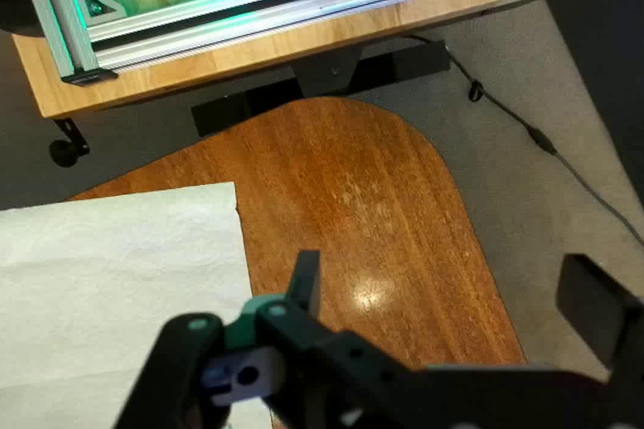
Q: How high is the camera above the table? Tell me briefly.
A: The camera is 43.8 cm above the table.
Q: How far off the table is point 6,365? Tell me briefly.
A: Point 6,365 is 0.0 cm above the table.
